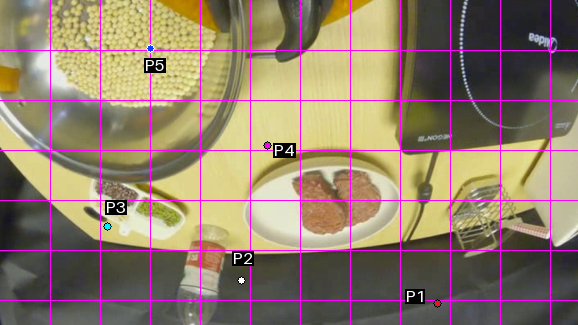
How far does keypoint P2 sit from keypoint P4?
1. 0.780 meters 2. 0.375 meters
2. 0.375 meters
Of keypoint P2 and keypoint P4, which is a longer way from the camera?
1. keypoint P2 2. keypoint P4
1. keypoint P2
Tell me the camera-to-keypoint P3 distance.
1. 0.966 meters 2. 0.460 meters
2. 0.460 meters
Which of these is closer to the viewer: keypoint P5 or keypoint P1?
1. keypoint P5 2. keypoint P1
1. keypoint P5
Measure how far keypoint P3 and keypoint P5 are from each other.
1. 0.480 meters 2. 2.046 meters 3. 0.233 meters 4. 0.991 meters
1. 0.480 meters
